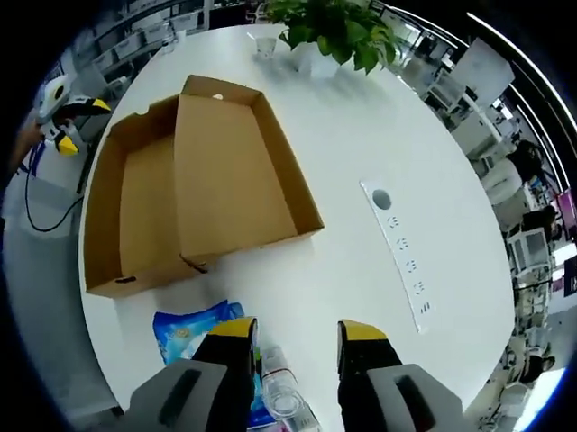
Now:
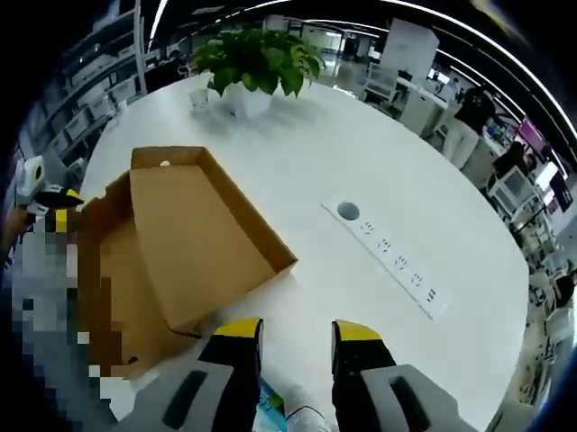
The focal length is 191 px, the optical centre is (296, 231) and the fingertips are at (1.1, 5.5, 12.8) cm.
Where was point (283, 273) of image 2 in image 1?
[304, 236]
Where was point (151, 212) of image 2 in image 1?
[193, 140]
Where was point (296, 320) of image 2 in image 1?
[300, 284]
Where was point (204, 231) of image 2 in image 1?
[241, 172]
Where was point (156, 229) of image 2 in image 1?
[194, 156]
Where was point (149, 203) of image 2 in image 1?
[193, 130]
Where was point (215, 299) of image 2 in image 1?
[233, 240]
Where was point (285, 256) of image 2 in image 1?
[313, 220]
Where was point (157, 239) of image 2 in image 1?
[192, 167]
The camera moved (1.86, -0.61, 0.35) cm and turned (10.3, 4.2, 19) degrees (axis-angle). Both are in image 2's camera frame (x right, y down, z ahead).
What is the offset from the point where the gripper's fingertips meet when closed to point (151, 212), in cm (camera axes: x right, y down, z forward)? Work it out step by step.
Same point in image 1: (193, 140)
Lens distortion: too large to triangulate
Depth ≈ 20.1 cm
Right of the camera ≈ -19.4 cm
Down from the camera ≈ -2.5 cm
Offset = (right, down, depth) - fingertips = (-19.4, -2.5, 20.1) - (1.1, 5.5, 12.8) = (-20.5, -8.0, 7.3) cm
If I closed now, would that point be between the fingertips? no
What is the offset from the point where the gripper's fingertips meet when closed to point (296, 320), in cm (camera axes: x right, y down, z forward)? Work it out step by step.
Same point in image 1: (300, 284)
Lens distortion: too large to triangulate
Depth ≈ 22.8 cm
Right of the camera ≈ -0.1 cm
Down from the camera ≈ 11.6 cm
Offset = (right, down, depth) - fingertips = (-0.1, 11.6, 22.8) - (1.1, 5.5, 12.8) = (-1.2, 6.1, 10.0) cm
If I closed now, would that point be between the fingertips? no
